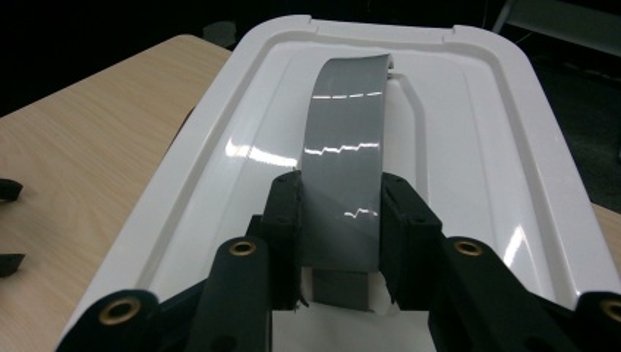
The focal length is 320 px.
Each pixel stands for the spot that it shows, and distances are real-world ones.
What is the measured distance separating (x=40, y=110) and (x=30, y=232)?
20.5 centimetres

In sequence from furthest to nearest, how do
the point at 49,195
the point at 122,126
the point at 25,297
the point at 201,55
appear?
the point at 201,55, the point at 122,126, the point at 49,195, the point at 25,297

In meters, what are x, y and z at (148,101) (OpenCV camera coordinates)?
(-0.233, -0.107, 0.459)

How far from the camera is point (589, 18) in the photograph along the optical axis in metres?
1.509

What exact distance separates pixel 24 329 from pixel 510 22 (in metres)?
2.035

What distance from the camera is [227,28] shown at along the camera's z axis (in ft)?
5.206

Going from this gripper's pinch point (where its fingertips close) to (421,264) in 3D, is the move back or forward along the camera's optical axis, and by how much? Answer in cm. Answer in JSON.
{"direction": "back", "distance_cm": 3.9}

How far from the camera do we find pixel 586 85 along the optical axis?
1.656 meters

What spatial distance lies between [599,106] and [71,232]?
209.0 centimetres

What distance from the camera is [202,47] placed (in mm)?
567

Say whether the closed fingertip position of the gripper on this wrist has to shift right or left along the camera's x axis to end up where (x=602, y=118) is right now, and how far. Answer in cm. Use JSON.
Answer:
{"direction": "right", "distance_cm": 136.2}

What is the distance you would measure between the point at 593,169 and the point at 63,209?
1662mm

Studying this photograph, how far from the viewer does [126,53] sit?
1.093 m

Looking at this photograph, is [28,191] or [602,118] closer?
[28,191]

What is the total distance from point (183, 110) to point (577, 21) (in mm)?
1918

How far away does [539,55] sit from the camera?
71.22 inches

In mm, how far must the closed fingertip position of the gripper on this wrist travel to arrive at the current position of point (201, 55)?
526

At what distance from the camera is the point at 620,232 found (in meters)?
0.353

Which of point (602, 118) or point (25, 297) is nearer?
point (25, 297)

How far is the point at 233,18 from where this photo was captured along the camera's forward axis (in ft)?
5.211

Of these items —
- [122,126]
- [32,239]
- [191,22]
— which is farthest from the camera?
[191,22]

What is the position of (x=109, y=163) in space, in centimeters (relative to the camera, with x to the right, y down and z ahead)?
(-24.1, -1.5, 38.0)

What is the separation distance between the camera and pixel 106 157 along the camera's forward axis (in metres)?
0.386

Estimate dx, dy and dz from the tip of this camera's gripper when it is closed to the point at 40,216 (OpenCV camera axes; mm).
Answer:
(-293, 36, 221)

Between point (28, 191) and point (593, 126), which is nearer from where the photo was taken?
point (28, 191)

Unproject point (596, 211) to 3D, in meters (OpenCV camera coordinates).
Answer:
(0.336, 0.042, 0.370)

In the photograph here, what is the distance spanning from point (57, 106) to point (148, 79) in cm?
12.5
